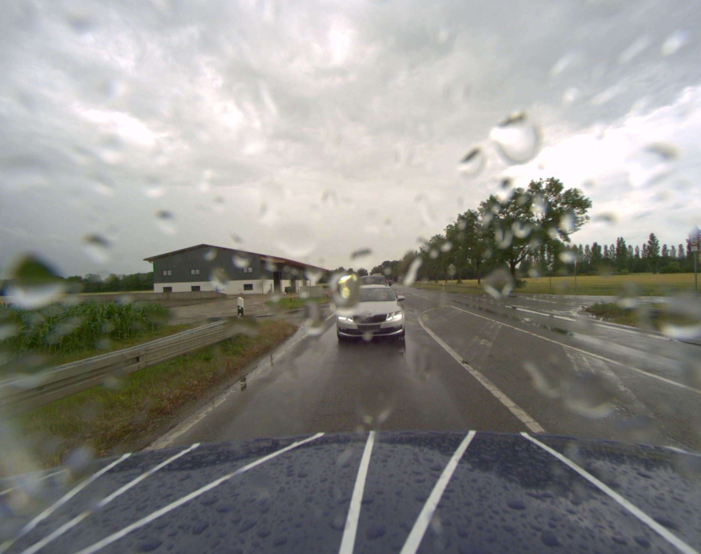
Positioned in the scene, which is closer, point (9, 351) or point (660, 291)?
point (9, 351)

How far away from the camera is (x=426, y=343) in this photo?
732cm

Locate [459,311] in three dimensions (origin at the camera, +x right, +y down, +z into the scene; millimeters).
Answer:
(5460, 1700, 14060)

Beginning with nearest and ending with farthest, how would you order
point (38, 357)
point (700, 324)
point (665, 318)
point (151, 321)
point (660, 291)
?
point (700, 324), point (665, 318), point (38, 357), point (151, 321), point (660, 291)

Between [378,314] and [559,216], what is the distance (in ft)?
132

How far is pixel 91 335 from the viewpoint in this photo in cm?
1149

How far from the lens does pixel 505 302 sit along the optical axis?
61.5 ft

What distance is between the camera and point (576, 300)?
18.1 metres

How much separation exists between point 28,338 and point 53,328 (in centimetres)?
158

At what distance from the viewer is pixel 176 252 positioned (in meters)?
62.9

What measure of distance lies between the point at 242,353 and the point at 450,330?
19.8 feet

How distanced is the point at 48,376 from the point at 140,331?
5336 mm

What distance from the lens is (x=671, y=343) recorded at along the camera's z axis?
6471mm

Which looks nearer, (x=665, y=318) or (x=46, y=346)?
(x=665, y=318)

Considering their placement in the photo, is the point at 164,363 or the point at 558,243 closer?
the point at 164,363

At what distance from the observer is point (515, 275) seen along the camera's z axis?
1379 inches

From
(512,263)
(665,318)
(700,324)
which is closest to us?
(700,324)

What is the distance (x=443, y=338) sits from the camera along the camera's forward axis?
25.6 feet

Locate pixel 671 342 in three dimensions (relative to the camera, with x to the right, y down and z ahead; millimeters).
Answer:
(7991, 1616, 6635)

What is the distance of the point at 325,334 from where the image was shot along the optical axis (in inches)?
373

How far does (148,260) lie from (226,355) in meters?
68.5

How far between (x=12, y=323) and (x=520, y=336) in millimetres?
15008

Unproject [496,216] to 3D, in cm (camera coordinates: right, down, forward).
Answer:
(1681, -689, 3249)
